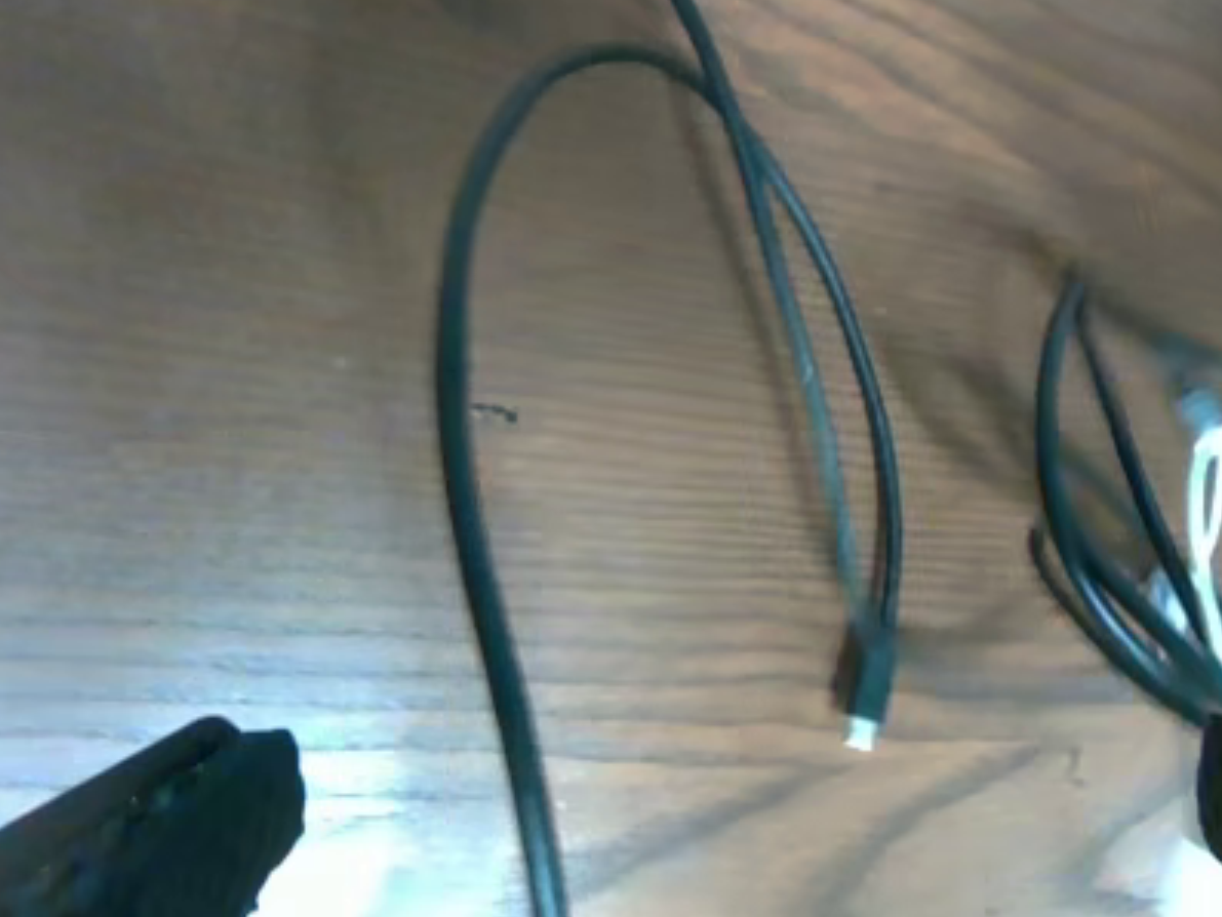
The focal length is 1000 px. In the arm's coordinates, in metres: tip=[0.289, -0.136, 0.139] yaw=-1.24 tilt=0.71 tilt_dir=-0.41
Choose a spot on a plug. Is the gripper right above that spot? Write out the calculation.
Plug: at (866, 669)
Going straight down, the gripper lands at: (409, 569)
Gap right in the image ~ 0.123 m
Gap up in the image ~ -0.034 m
Image right, in the arm's axes = (cos(yaw), sin(yaw)) = (cos(-1.24), sin(-1.24)) = (0.325, -0.946)
Image up, in the arm's axes = (-sin(yaw), cos(yaw)) = (0.946, 0.325)
Move = gap right * image right + gap up * image up = 0.123 * (0.325, -0.946) + (-0.034) * (0.946, 0.325) = (0.008, -0.127) m
New position = tip + move = (0.289, -0.136) + (0.008, -0.127) = (0.297, -0.263) m
Distance to move = sqrt(0.008**2 + (-0.127)**2) = 0.127 m
Lined up (within 0.02 m)? 0.127 >= 0.02, so no
